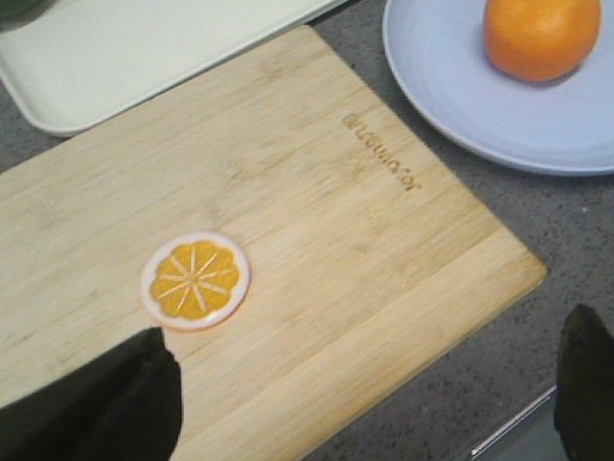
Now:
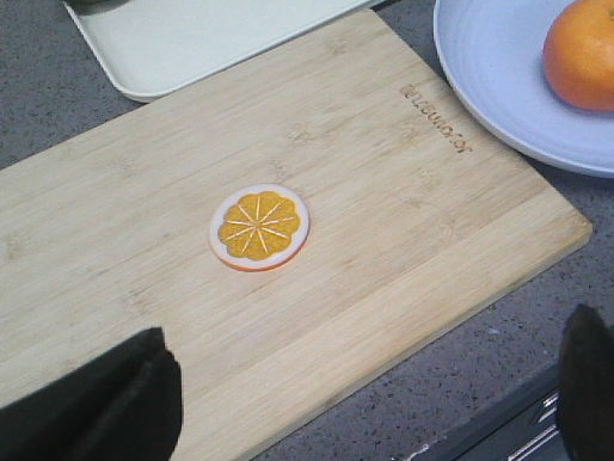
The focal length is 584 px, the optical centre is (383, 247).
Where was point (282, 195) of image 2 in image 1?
[219, 244]
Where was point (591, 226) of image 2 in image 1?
[545, 267]
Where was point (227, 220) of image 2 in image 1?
[159, 275]
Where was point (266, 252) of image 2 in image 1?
[204, 310]
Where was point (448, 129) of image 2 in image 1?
[395, 164]
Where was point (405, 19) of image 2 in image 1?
[346, 34]
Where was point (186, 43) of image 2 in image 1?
[109, 66]
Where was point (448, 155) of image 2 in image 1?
[396, 194]
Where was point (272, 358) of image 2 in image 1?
[215, 430]
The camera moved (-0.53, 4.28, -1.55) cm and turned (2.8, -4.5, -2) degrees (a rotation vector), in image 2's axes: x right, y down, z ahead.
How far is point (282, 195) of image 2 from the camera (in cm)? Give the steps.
In image 1: (219, 244)
Lens distortion: small
Without the rotation = (219, 244) rotated by (-2.8, 4.5, 2) degrees = (267, 268)
Parallax in y = 268 − 195 = 73 px
Pixels from centre = 268 − 247 = 21 px
Depth = (focal length × move down − pixels from centre × move ahead) / parallax = (584 × 4.28 − 21 × (-1.55)) / 73 = (2499.52 − (-32.55)) / 73 = 2532.07 / 73 = 34.7 cm
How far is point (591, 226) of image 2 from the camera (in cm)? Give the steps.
In image 1: (545, 267)
Lens distortion: small
Without the rotation = (545, 267) rotated by (-2.8, 4.5, 2) degrees = (595, 303)
Parallax in y = 303 − 226 = 77 px
Pixels from centre = 303 − 247 = 56 px
Depth = (focal length × move down − pixels from centre × move ahead) / parallax = (584 × 4.28 − 56 × (-1.55)) / 77 = (2499.52 − (-86.8)) / 77 = 2586.32 / 77 = 33.6 cm
